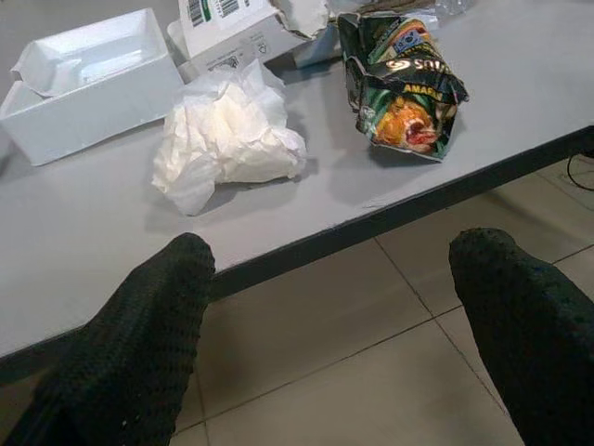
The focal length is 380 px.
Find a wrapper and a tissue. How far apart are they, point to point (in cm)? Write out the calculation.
Wrapper: at (403, 87), depth ≈ 16.4 cm
Tissue: at (228, 139), depth ≈ 17.0 cm
Difference across the image ≈ 8.0 cm
Depth difference = 17.0 − 16.4 = 0.6 cm
Total distance = √(difference across the image² + depth difference²) = √(8.0² + 0.6²) = 8.0 cm
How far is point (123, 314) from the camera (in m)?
0.064
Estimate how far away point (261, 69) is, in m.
0.178
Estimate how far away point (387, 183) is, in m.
0.176
